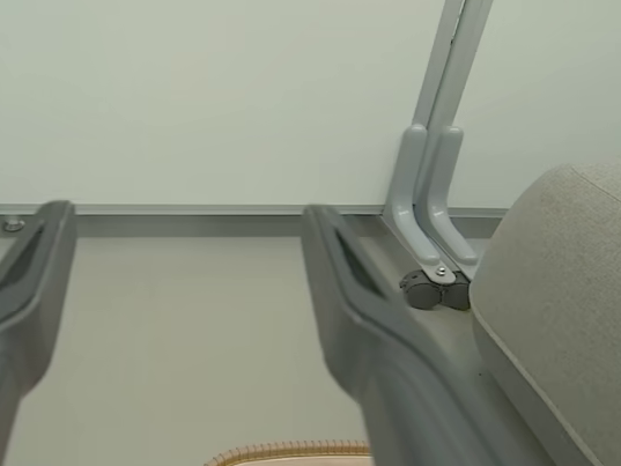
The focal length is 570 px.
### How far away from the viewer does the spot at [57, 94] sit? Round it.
77 centimetres

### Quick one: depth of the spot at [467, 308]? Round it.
97 centimetres

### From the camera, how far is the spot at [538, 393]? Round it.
70 centimetres

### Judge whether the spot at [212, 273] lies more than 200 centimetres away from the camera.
no

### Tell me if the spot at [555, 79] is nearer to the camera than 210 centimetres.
yes

